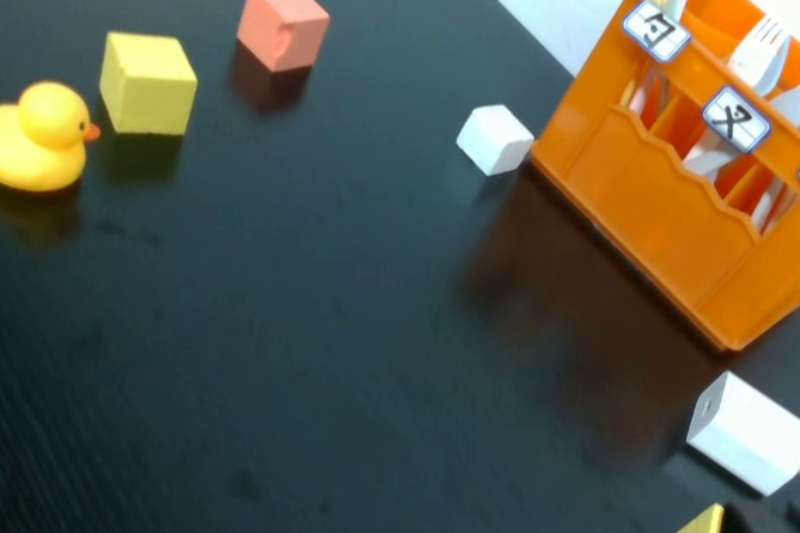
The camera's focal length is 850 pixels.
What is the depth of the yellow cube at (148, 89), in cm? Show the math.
Physical size ~ 4.8 cm
Endpoints: (144, 132), (153, 37)
Apparent size = sqrt((153 - 144)**2 + (132 - 37)**2) = 95 px
Distance = focal length * physical size / apparent size = 850 * 4.8 / 95 = 42.9 cm
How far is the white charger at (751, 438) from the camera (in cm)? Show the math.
Physical size ~ 4.8 cm
Endpoints: (730, 470), (775, 403)
Apparent size = sqrt((775 - 730)**2 + (470 - 403)**2) = 81 px
Distance = focal length * physical size / apparent size = 850 * 4.8 / 81 = 50.4 cm
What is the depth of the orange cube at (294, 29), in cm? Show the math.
Physical size ~ 4.9 cm
Endpoints: (243, 13), (322, 39)
Apparent size = sqrt((322 - 243)**2 + (39 - 13)**2) = 83 px
Distance = focal length * physical size / apparent size = 850 * 4.9 / 83 = 50.2 cm
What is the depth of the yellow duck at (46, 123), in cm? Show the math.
Physical size ~ 4.7 cm
Endpoints: (46, 82), (46, 190)
Apparent size = 190 - 82 = 108 px
Distance = focal length * physical size / apparent size = 850 * 4.7 / 108 = 37.0 cm
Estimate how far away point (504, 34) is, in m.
0.69
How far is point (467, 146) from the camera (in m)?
0.56
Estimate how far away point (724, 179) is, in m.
0.52
